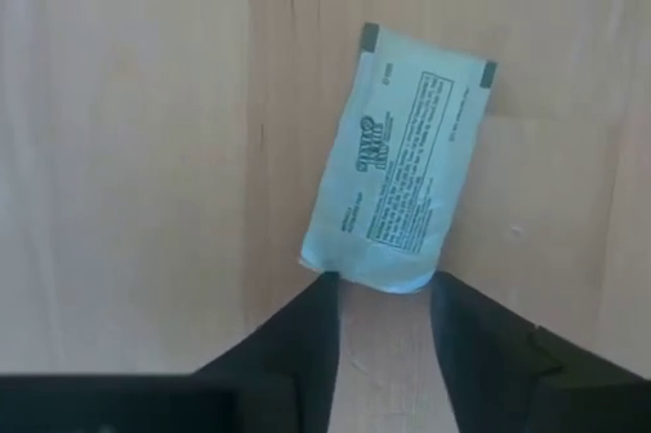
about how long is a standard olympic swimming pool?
50 metres

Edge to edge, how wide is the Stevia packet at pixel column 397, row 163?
0.032 meters

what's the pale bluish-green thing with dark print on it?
it looks like a small packet, like the kind sweetener comes in.

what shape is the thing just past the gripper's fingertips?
it's roughly a rectangle, longer than it is wide.

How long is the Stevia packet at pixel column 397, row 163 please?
0.058 meters

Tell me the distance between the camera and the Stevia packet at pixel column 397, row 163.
0.097 meters

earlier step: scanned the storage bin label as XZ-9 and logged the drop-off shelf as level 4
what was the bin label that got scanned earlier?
XZ-9

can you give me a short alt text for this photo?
gripper reaching a printed packet on a wooden surface

